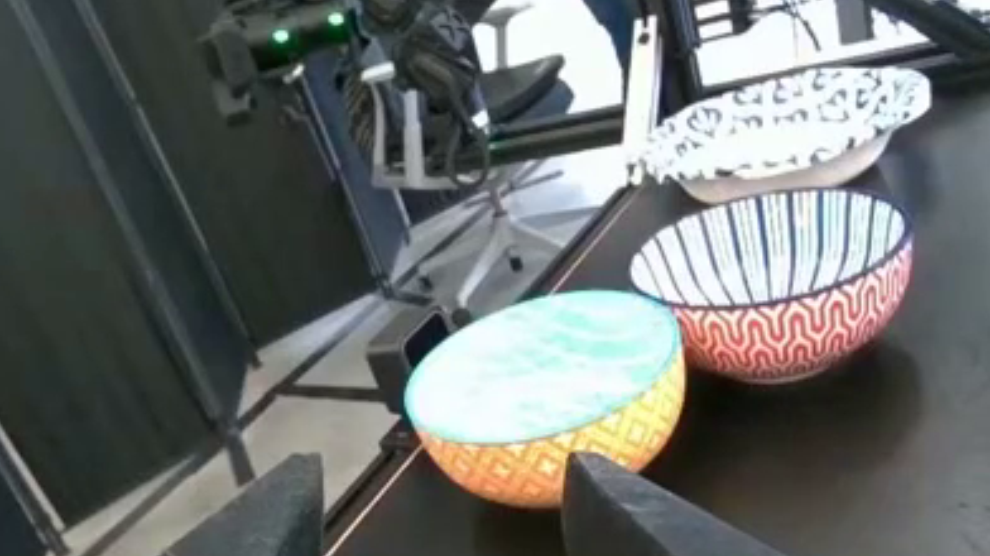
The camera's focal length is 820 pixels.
The bowl at pixel column 779, row 271 closer than 30 in to the fingertips?
1. Yes 2. No
Answer: 1
